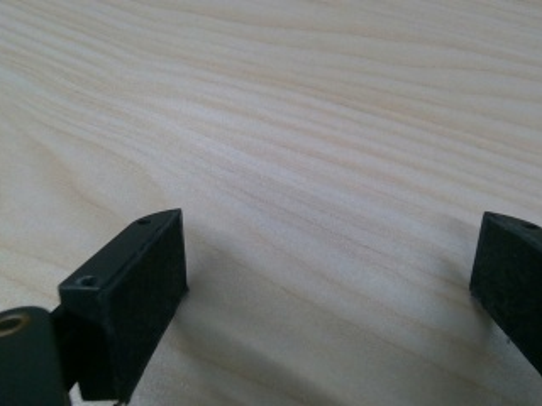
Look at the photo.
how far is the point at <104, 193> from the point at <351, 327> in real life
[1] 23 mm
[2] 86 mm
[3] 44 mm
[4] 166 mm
2
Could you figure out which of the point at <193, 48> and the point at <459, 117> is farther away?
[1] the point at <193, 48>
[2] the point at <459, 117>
1
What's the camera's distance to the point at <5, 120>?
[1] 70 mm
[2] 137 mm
2
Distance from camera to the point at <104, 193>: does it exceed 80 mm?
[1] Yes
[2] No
1
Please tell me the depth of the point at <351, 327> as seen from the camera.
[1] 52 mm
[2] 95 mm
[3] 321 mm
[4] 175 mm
2
